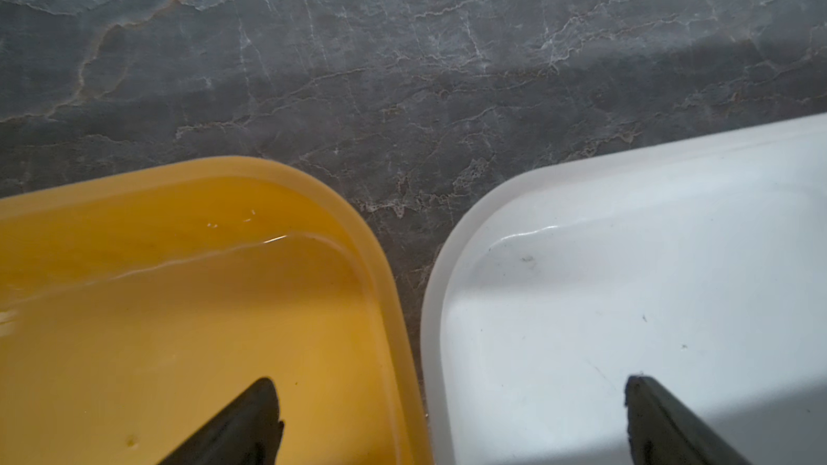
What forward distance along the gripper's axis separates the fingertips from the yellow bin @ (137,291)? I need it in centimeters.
I'd say 5.7 cm.
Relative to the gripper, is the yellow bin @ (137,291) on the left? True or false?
True.
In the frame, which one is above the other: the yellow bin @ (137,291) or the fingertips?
In the frame, the yellow bin @ (137,291) is above the fingertips.
